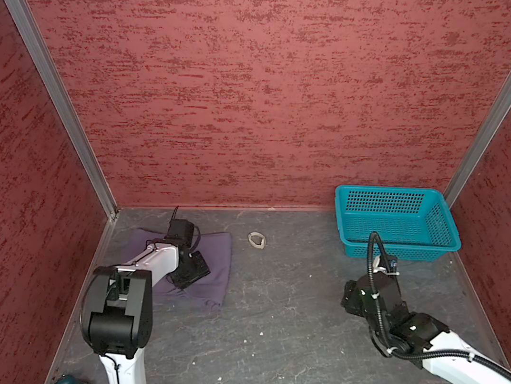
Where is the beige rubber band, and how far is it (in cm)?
(261, 246), 111.7 cm
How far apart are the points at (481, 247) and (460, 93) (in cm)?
46.0
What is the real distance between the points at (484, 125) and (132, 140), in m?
1.04
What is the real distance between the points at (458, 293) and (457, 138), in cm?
47.1
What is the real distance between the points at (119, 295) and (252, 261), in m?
0.55
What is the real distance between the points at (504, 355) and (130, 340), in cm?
98.7
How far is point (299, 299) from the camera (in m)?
1.02
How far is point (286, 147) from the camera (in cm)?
106.0
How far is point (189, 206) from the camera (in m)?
1.25
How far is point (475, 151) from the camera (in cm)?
105.9
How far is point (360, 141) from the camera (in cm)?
105.0
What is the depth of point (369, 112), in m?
0.98
